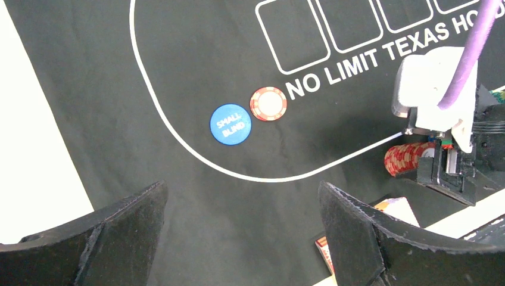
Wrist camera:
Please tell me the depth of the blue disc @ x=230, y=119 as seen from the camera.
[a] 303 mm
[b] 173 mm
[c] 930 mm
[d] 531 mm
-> a
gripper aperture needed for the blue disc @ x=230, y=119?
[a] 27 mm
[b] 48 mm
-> b
